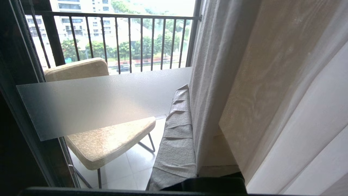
What's the range from the camera to the spot at <153, 140>?
[A] 1.74 m [B] 3.46 m [C] 6.87 m
=> [A]
Camera distance of the spot at <136, 178>?
[A] 3.01 m [B] 1.42 m [C] 0.97 m [D] 2.07 m
=> [B]
What's the length of the vector from the spot at <147, 147> to the spot at <99, 134>?
[A] 1.13 m [B] 0.54 m [C] 0.26 m
=> [B]
Which has the larger distance to the camera, the spot at <147, 147> or the spot at <101, 65>?
[A] the spot at <101, 65> [B] the spot at <147, 147>
=> [B]
From the camera, how far is the spot at <99, 134>?
[A] 2.23 m [B] 0.71 m [C] 3.94 m [D] 1.26 m
=> [D]
How far away from the viewer does the spot at <144, 164> sit?
[A] 1.53 m [B] 3.13 m
=> [A]
What's the 3D distance the spot at <136, 178> to the spot at <101, 65>?
[A] 1.35 m [B] 0.96 m
=> [B]
